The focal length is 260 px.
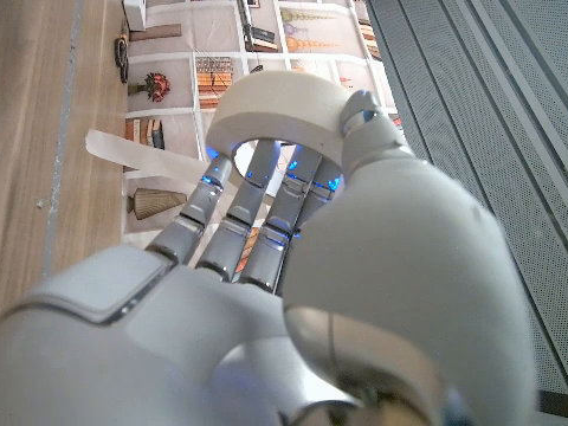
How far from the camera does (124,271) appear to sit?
0.064 m

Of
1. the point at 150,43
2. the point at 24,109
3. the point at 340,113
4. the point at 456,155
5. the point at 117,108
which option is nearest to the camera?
the point at 340,113

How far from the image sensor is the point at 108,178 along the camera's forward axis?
0.516m

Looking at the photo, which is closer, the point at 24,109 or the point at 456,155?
the point at 24,109

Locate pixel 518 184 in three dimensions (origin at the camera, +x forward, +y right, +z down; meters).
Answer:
(1.245, 1.024, -0.115)

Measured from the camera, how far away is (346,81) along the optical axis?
906 mm

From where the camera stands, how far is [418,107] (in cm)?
173.6

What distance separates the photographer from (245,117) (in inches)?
4.82

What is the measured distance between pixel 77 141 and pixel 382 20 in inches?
88.04

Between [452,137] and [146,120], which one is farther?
[452,137]

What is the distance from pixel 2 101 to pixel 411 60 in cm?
203.4

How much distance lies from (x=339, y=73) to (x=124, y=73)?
65.0 centimetres

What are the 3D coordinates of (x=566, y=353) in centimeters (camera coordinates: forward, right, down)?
(110.4, 109.9, 51.0)

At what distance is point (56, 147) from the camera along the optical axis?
33.2cm

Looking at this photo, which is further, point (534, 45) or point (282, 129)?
point (534, 45)

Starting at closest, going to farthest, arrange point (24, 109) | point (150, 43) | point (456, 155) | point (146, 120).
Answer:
point (24, 109) < point (146, 120) < point (150, 43) < point (456, 155)

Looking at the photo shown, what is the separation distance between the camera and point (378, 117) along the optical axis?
9.6 cm

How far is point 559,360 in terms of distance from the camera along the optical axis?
112.2 centimetres

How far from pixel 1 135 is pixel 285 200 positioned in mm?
300

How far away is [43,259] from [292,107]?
0.344m

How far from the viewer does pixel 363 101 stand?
108 mm

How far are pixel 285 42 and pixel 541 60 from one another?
107.2cm

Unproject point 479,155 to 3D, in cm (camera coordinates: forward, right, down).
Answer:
(139.7, 96.5, -26.0)
